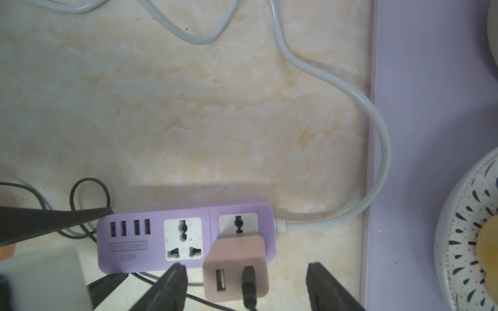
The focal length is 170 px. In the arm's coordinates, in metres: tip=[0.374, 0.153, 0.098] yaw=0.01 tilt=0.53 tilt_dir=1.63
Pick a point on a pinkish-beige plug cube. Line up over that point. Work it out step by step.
Pinkish-beige plug cube: at (235, 249)
Going straight down, the gripper lands at: (249, 234)
Error right in the picture ~ -0.010 m
Error up in the picture ~ -0.006 m
Picture right, in the arm's axes = (cos(yaw), sin(yaw)) = (cos(0.01), sin(0.01)) = (1.000, 0.010)
Picture up, in the arm's axes = (-sin(yaw), cos(yaw)) = (-0.010, 1.000)
Move = error right * picture right + error up * picture up = -0.010 * (1.000, 0.010) + (-0.006) * (-0.010, 1.000) = (-0.010, -0.006) m
Target = tip + move = (0.374, 0.153) + (-0.010, -0.006) = (0.364, 0.147) m
Length of the move = sqrt((-0.010)**2 + (-0.006)**2) = 0.012 m
Lined up already (within 0.02 m)? 0.012 < 0.02, so yes
